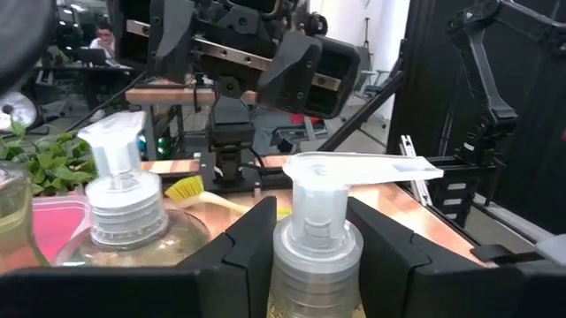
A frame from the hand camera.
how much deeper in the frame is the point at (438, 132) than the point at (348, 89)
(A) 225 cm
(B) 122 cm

A

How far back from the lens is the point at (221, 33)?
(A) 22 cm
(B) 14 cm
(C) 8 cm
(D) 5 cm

A

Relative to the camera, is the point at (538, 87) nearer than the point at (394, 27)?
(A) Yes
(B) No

A

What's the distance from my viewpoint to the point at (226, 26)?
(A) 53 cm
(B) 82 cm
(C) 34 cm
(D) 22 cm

D

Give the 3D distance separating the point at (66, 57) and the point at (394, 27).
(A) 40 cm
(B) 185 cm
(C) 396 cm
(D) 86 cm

C

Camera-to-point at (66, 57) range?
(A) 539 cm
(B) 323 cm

B

